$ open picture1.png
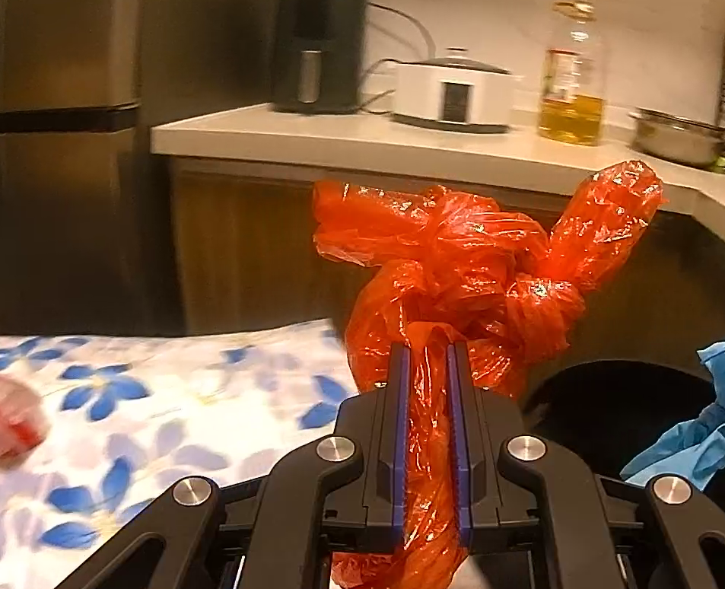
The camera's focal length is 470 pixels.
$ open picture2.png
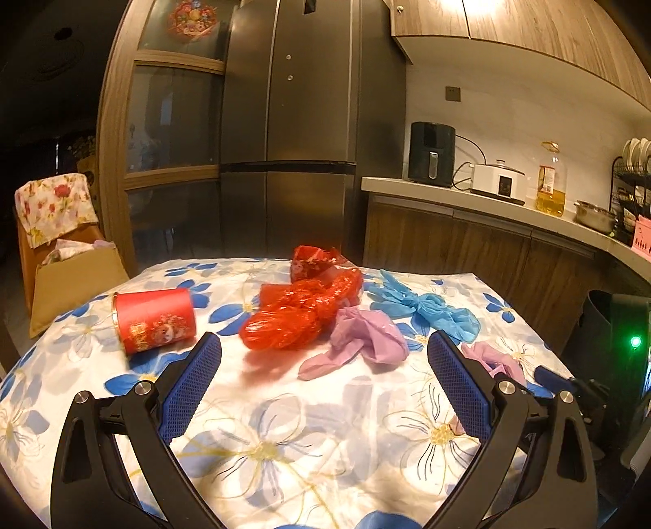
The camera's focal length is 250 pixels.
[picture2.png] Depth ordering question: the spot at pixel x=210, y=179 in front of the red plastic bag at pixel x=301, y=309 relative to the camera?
nope
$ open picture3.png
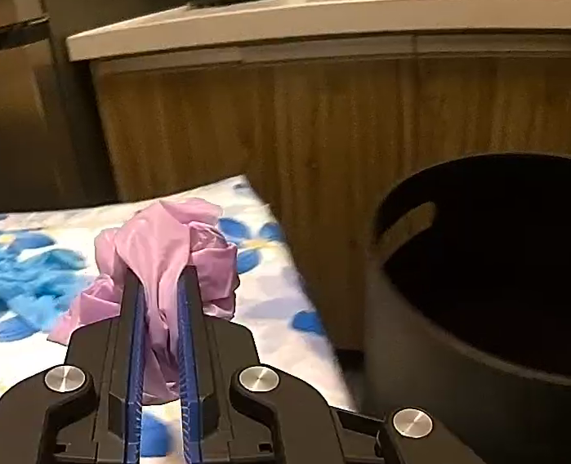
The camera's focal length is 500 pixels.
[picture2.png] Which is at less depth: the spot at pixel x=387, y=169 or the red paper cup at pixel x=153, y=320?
red paper cup at pixel x=153, y=320
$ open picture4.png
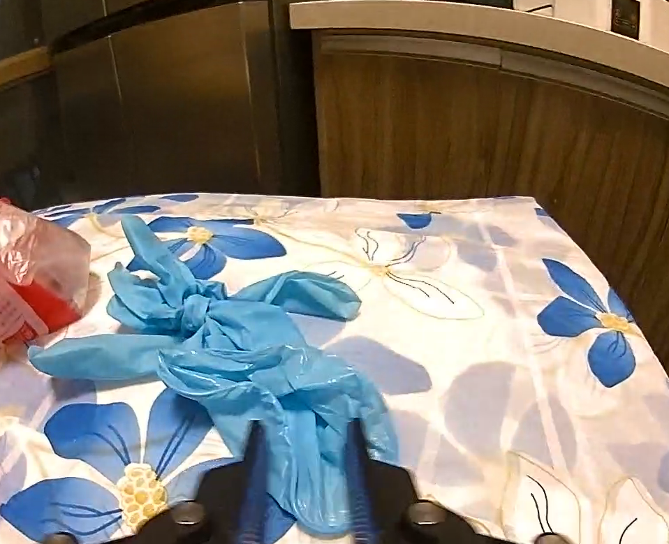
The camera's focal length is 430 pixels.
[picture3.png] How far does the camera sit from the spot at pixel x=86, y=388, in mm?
76
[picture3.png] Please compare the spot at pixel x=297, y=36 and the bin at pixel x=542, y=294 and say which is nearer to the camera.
bin at pixel x=542, y=294
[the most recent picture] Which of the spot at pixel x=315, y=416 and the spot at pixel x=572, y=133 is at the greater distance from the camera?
spot at pixel x=572, y=133
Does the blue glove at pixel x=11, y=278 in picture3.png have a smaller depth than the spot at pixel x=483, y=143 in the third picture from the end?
yep
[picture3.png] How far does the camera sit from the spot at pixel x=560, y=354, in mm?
345
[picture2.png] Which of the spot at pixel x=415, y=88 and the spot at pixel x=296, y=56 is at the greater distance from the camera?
spot at pixel x=415, y=88
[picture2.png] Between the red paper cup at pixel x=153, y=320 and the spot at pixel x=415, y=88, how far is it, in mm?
1533
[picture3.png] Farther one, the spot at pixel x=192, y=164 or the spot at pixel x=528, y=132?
spot at pixel x=192, y=164
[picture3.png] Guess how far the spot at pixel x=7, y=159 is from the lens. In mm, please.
881
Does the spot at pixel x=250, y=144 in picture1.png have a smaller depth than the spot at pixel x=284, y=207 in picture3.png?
yep
